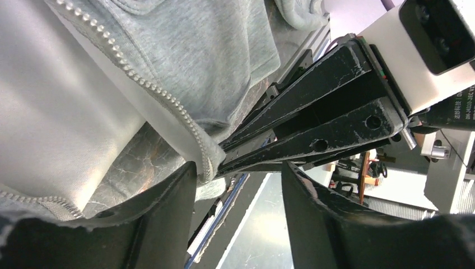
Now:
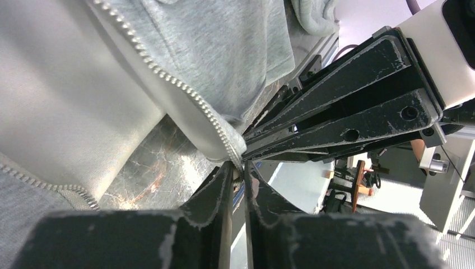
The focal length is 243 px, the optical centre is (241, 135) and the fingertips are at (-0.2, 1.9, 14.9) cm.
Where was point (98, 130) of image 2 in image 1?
[76, 143]
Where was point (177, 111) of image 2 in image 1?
[155, 121]
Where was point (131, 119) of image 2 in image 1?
[109, 129]
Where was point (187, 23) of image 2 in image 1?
[162, 32]
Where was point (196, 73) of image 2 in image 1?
[175, 80]
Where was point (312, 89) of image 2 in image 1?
[278, 97]
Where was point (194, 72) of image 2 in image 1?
[172, 79]
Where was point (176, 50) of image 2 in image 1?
[152, 60]
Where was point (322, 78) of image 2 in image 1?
[289, 85]
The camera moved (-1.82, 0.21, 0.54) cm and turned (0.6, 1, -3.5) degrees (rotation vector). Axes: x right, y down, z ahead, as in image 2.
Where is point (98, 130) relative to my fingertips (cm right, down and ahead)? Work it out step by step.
Match in image 1: (76, 143)
Lens distortion: small
With the camera's turn undone = (76, 143) rotated by (-0.6, -1, 3.5) degrees = (69, 135)
Parallax in x = 69 - 98 = -29 px
Pixels from centre = 69 - 241 = -172 px
Depth = (focal length * move right - pixels from centre * move ahead) / parallax = (243 * (-1.82) - (-172) * 0.54) / (-29) = (-442.26 - (-92.88)) / (-29) = -349.38 / (-29) = 12.0 cm
Right of the camera = (x - centre x) * depth / focal length = (98 - 241) * 12.0 / 243 = -7.1 cm
Down from the camera = (y - centre y) * depth / focal length = (130 - 135) * 12.0 / 243 = -0.2 cm
Offset = (right, down, depth) - fingertips = (-7.1, -0.2, 12.0) - (-0.2, 1.9, 14.9) = (-6.9, -2.1, -2.9) cm
Between the fingers? no
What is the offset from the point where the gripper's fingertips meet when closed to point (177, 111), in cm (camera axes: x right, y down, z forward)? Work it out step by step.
Match in image 1: (155, 121)
Lens distortion: small
With the camera's turn undone = (155, 121) rotated by (-0.6, -1, 3.5) degrees = (151, 118)
Parallax in x = 151 - 177 = -26 px
Pixels from centre = 151 - 241 = -90 px
Depth = (focal length * move right - pixels from centre * move ahead) / parallax = (243 * (-1.82) - (-90) * 0.54) / (-26) = (-442.26 - (-48.6)) / (-26) = -393.66 / (-26) = 15.1 cm
Right of the camera = (x - centre x) * depth / focal length = (177 - 241) * 15.1 / 243 = -4.0 cm
Down from the camera = (y - centre y) * depth / focal length = (111 - 135) * 15.1 / 243 = -1.5 cm
Offset = (right, down, depth) - fingertips = (-4.0, -1.5, 15.1) - (-0.2, 1.9, 14.9) = (-3.8, -3.4, 0.2) cm
Between the fingers? no
